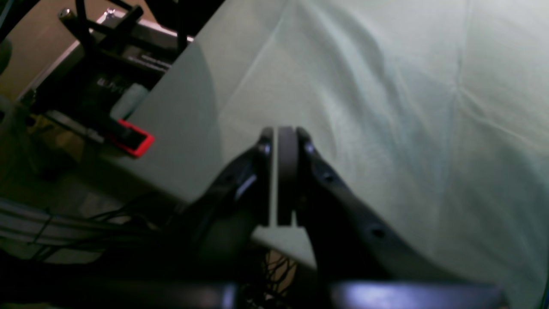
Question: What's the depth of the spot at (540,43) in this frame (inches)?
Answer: 11.2 in

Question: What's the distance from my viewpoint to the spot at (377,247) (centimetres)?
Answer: 5.8 cm

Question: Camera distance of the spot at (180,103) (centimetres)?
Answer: 28.7 cm

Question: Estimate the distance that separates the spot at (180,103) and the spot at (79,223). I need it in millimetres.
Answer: 474 mm

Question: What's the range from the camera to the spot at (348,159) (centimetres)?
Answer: 24.0 cm

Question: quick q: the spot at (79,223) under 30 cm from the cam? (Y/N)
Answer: N

